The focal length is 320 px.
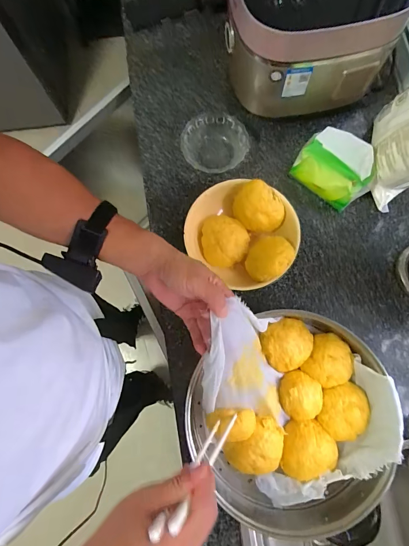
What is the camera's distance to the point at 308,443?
20.38 inches

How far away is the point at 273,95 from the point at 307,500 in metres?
0.70

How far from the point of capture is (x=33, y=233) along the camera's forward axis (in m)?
0.40

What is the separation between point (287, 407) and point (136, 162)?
107.6 cm

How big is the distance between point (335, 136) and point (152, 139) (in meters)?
0.39

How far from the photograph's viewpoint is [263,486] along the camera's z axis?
1.764 feet

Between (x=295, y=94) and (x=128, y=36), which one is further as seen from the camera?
(x=128, y=36)

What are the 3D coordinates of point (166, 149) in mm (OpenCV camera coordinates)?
(-87, -280, 732)

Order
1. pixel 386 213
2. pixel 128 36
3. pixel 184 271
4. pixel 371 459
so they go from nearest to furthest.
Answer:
pixel 184 271 < pixel 371 459 < pixel 386 213 < pixel 128 36

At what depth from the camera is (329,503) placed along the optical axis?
0.53 metres

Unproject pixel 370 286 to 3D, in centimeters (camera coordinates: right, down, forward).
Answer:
(33.0, 2.7, 63.5)

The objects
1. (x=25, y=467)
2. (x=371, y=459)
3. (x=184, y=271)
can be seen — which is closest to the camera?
(x=25, y=467)

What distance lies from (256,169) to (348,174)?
18.3 centimetres

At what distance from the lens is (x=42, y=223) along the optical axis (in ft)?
1.28

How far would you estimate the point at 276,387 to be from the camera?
1.828 ft

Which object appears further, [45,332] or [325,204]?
[325,204]

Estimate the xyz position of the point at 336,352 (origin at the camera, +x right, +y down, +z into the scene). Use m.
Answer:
(0.226, 0.136, 0.547)

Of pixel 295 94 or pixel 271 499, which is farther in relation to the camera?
pixel 295 94

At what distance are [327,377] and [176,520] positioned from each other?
0.37 m

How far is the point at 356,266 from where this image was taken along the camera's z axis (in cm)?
64.3

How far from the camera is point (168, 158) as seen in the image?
711 mm

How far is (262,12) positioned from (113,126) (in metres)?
0.84

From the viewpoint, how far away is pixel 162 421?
127.9cm
